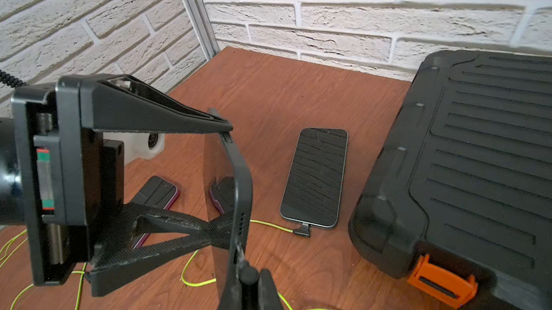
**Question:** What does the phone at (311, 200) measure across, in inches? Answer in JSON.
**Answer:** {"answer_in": 2.7}

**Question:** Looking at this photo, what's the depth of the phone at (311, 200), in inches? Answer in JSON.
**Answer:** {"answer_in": 11.7}

